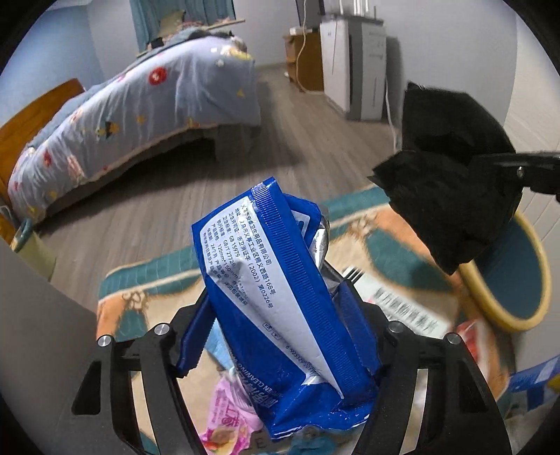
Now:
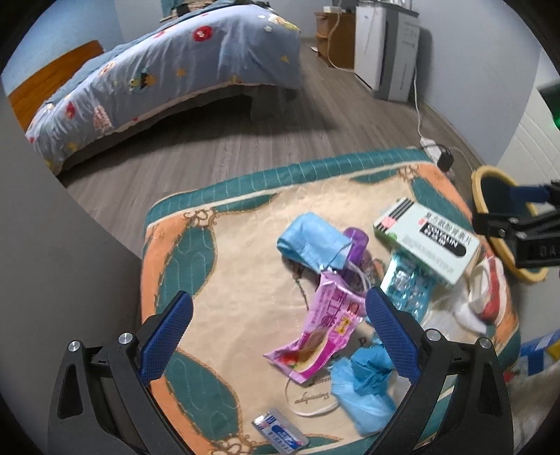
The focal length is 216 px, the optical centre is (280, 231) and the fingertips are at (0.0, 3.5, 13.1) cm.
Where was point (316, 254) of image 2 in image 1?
[226, 355]
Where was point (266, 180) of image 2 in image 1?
[191, 259]
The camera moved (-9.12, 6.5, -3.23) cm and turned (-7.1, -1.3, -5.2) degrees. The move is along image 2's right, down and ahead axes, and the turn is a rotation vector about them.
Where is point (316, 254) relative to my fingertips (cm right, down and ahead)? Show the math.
Match in image 1: (226, 355)
Lens distortion: too large to triangulate
Depth ≈ 21.8 cm
Right of the camera = (x − centre x) × depth ÷ focal length = (316 − 280) × 21.8 ÷ 216 = 3.6 cm
Down from the camera = (y − centre y) × depth ÷ focal length = (254 − 231) × 21.8 ÷ 216 = 2.3 cm
Offset = (right, down, depth) − fingertips = (3.6, 2.3, 21.8) − (0.0, 3.5, 13.1) = (3.6, -1.2, 8.7) cm
Between the fingers? no
